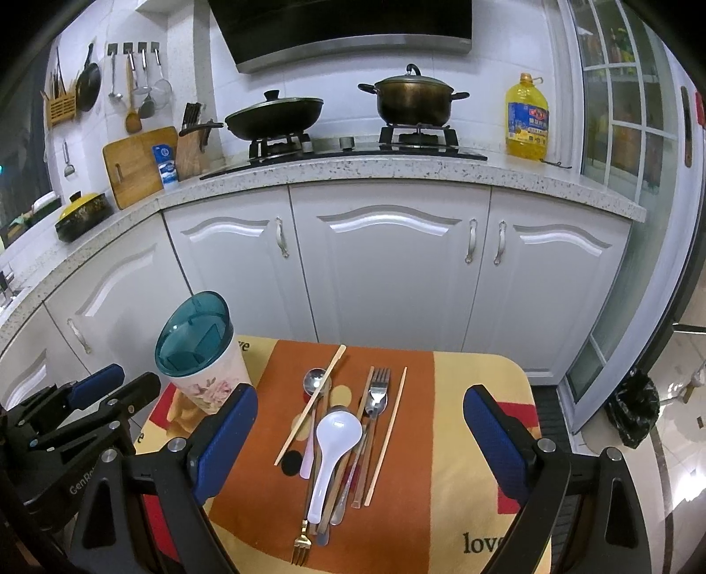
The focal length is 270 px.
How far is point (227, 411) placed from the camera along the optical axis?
8.7 cm

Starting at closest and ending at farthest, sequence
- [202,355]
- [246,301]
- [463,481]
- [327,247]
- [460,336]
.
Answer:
[463,481]
[202,355]
[327,247]
[460,336]
[246,301]

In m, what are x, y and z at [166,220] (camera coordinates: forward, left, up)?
(0.659, 0.588, 0.287)

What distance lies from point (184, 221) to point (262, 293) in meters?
0.333

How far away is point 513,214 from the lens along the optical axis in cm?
49.5

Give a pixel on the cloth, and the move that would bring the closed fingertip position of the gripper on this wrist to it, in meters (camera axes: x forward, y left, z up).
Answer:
[450, 419], offset (0.193, -0.123, -0.102)

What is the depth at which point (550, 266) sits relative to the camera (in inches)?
21.49

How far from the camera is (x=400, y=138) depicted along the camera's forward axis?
69.4cm

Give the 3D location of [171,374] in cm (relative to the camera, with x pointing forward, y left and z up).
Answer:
(26.2, 21.6, -7.1)

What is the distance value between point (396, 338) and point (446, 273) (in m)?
0.255

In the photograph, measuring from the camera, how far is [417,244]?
0.592 metres

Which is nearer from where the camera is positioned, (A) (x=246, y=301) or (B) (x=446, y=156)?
(B) (x=446, y=156)

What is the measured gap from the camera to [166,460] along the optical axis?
0.190 ft

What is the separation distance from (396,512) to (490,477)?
11.8 cm

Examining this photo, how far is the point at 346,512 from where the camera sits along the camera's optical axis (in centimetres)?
24.0

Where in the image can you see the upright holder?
(201, 353)

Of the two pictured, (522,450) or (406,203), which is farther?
(406,203)

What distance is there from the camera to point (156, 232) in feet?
2.094

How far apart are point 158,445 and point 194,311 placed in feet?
0.715
